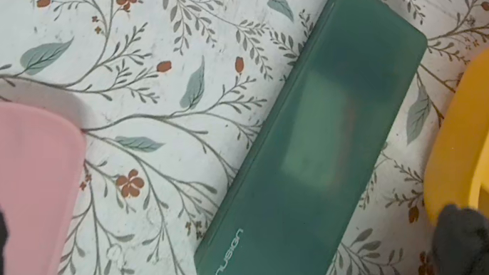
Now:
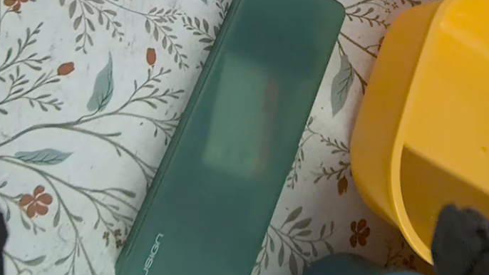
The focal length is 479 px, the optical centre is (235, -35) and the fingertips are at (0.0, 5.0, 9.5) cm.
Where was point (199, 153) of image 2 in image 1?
[279, 161]
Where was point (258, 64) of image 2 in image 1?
[338, 84]
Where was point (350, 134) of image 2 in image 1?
[424, 164]
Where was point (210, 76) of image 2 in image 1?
[293, 90]
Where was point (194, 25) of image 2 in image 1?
[280, 40]
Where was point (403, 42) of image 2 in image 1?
[482, 80]
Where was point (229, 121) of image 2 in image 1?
[308, 135]
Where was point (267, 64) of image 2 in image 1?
[347, 85]
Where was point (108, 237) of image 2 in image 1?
[190, 227]
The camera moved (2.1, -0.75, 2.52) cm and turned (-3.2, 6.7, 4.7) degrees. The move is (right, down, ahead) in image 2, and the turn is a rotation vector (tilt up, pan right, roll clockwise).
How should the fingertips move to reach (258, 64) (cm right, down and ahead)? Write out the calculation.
Match in image 1: (338, 84)
Lens distortion: small
Without the rotation = (338, 84) rotated by (3.2, -6.7, -4.7) degrees = (288, 48)
Shift in x = 288 - 258 = 30 px
Pixels from centre = 288 - 235 = 53 px
Depth = (focal length * move right - pixels from centre * move ahead) / shift = (479 * 2.1 - 53 * 2.52) / 30 = (1005.9 - 133.56) / 30 = 872.34 / 30 = 29.1 cm
Right of the camera ~ 1.4 cm
Down from the camera ~ 5.7 cm
From the fingertips = (right, down, depth) - fingertips = (1.4, 5.7, 29.1) - (0.0, 5.0, 9.5) = (1.4, 0.7, 19.6) cm
Between the fingers? no
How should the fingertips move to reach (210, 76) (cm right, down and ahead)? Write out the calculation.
Match in image 1: (293, 90)
Lens distortion: small
Without the rotation = (293, 90) rotated by (3.2, -6.7, -4.7) degrees = (245, 58)
Shift in x = 245 - 210 = 35 px
Pixels from centre = 245 - 235 = 10 px
Depth = (focal length * move right - pixels from centre * move ahead) / shift = (479 * 2.1 - 10 * 2.52) / 35 = (1005.9 - 25.2) / 35 = 980.7 / 35 = 28.0 cm
Right of the camera ~ -1.4 cm
Down from the camera ~ 6.1 cm
From the fingertips = (right, down, depth) - fingertips = (-1.4, 6.1, 28.0) - (0.0, 5.0, 9.5) = (-1.4, 1.1, 18.5) cm
Between the fingers? no
